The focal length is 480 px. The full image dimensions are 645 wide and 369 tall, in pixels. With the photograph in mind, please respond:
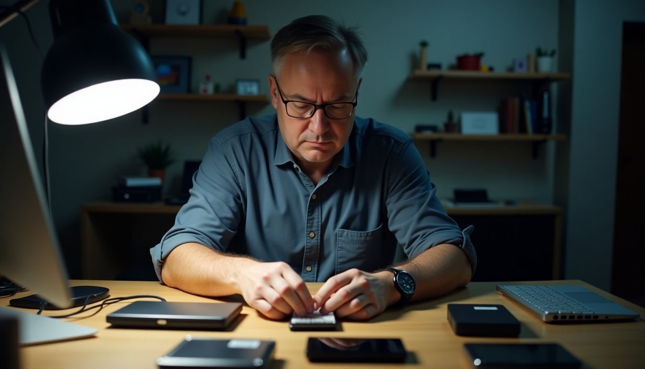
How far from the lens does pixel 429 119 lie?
336 centimetres

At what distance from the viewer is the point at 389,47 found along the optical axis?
3322mm

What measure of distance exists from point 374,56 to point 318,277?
2.28 metres

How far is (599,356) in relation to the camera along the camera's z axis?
71cm

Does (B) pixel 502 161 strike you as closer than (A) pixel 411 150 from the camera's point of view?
No

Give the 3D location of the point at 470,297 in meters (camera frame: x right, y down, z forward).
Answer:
(0.32, 0.25, 1.06)

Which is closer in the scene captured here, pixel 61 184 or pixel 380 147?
pixel 380 147

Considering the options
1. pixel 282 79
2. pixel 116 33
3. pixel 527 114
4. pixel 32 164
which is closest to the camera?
pixel 32 164

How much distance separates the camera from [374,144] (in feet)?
4.87

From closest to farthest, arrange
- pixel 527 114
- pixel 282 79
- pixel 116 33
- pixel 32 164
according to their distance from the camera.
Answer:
pixel 32 164 < pixel 116 33 < pixel 282 79 < pixel 527 114

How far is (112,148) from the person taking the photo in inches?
132

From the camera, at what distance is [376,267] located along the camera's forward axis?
1.45 metres

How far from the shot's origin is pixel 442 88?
334 centimetres

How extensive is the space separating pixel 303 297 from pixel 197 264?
0.31 metres

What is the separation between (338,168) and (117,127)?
243 centimetres

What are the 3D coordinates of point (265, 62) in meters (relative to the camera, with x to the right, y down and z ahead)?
(-0.39, -0.84, 3.31)

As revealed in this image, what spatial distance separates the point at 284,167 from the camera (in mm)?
1447

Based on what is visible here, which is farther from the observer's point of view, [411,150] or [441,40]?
[441,40]

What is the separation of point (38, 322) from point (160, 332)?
0.67 feet

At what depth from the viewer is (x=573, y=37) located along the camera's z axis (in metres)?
3.17

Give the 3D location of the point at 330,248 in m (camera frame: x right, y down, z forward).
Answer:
(0.02, 0.19, 1.40)

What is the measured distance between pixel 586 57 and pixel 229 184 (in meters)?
2.82

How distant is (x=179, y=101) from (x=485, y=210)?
2135 millimetres
